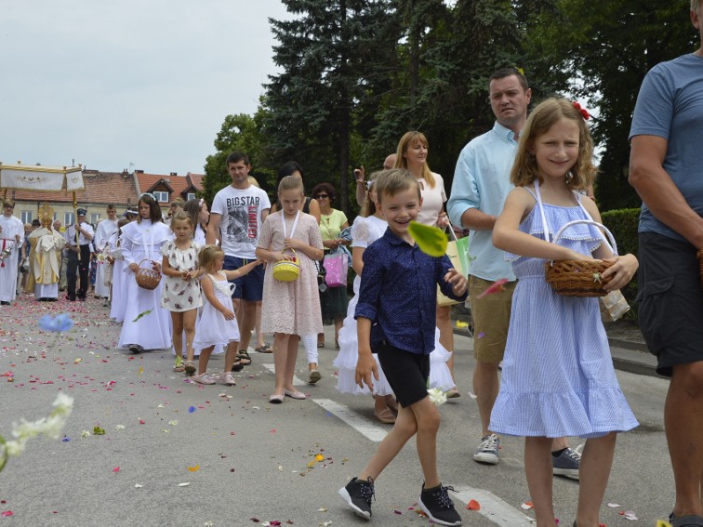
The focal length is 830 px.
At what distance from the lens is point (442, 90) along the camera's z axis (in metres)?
24.6

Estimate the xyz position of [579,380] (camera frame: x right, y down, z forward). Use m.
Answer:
(0.92, 0.47, 3.33)

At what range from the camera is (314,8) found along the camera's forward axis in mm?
36408

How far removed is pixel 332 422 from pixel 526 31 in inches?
942

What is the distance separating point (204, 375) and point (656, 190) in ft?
17.5

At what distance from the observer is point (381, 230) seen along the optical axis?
20.4 ft

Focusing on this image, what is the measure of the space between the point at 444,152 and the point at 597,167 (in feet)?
83.0

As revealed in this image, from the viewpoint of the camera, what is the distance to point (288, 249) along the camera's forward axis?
24.3 ft

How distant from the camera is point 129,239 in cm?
1125

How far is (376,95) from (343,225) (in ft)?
84.3

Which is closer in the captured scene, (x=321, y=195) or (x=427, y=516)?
(x=427, y=516)

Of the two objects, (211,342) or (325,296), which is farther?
(325,296)

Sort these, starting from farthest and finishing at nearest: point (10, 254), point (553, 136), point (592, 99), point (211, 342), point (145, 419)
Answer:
point (592, 99), point (10, 254), point (211, 342), point (145, 419), point (553, 136)

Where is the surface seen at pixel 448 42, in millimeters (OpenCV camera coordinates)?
(2875, -6549, 24591)

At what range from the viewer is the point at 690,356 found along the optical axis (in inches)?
132

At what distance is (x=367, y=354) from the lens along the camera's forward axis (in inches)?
155

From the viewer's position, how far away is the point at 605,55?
997 inches

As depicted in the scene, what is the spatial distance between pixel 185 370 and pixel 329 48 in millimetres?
29614

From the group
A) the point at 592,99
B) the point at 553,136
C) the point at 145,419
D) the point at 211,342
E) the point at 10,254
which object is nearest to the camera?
the point at 553,136

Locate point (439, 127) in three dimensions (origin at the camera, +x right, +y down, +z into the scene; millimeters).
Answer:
(2769, -4278, 26184)

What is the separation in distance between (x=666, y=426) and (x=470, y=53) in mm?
22127

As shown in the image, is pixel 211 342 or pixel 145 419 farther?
pixel 211 342

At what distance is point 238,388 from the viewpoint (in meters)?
7.59
